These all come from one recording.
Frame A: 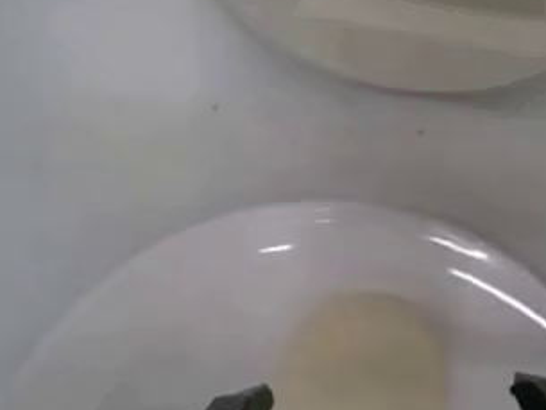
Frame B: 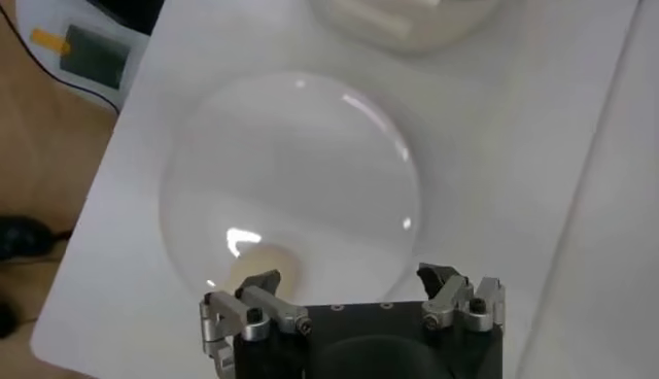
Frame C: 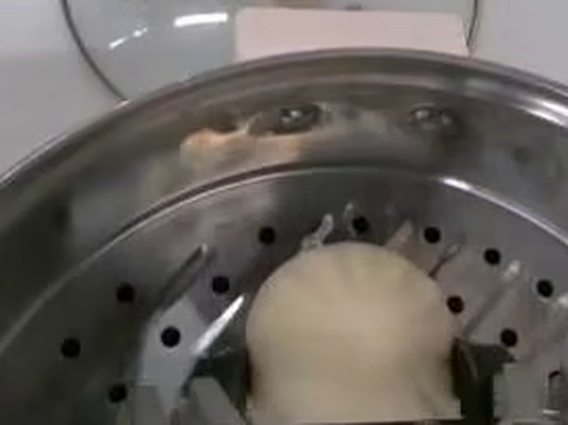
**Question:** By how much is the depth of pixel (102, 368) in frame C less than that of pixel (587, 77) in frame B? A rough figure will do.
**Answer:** 24 centimetres

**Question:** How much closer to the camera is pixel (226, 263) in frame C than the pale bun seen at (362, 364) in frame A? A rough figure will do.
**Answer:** 4 centimetres

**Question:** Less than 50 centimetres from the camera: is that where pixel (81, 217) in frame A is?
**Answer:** Yes

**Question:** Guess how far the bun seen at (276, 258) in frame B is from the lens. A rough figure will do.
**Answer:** About 42 centimetres

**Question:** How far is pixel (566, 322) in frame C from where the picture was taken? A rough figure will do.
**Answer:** About 24 centimetres

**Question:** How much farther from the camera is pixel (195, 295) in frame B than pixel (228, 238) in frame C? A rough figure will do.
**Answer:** 17 centimetres

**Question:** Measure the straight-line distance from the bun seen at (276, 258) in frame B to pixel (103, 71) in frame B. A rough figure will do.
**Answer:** About 80 centimetres

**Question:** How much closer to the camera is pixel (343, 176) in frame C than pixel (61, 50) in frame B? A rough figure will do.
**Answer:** 62 centimetres

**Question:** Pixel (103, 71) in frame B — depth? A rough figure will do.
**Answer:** About 87 centimetres

